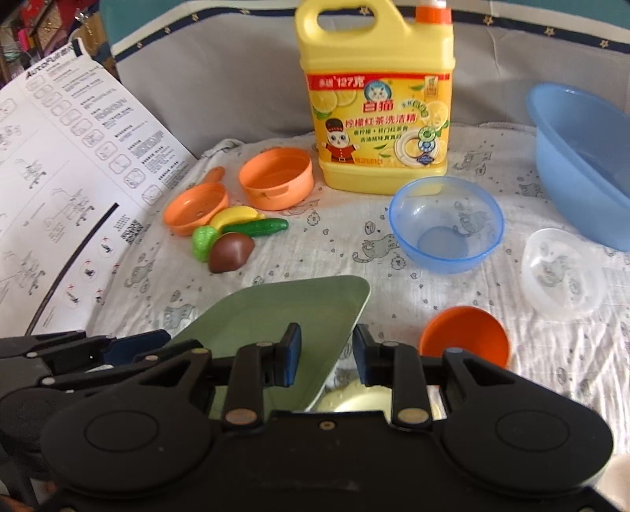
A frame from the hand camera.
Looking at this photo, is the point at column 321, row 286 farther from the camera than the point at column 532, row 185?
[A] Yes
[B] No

B

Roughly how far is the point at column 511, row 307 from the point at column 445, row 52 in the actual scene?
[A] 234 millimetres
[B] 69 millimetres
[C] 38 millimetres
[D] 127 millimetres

A

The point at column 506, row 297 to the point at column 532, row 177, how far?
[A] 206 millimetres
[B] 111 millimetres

A

